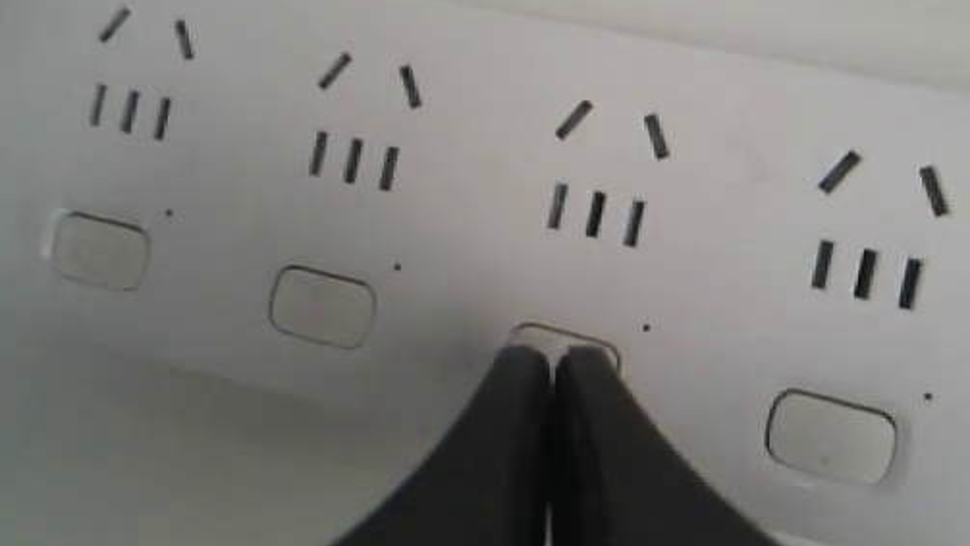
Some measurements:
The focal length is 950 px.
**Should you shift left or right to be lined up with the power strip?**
right

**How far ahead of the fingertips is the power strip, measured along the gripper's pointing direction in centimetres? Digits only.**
3.1

